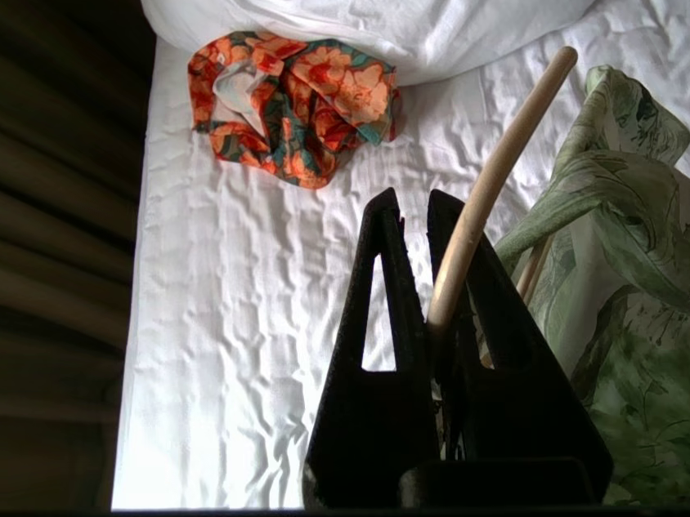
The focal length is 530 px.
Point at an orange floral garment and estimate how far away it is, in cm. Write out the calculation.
Location: (293, 100)
Endpoints: (283, 179), (298, 41)
Apparent size = √((298 - 283)² + (179 - 41)²) = 139 px
Real size ≈ 22.6 cm
Distance = focal length × real size / apparent size = 530 × 22.6 / 139 = 86.2 cm
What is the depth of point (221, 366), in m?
0.81
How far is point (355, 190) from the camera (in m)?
0.83
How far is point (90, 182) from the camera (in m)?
1.57
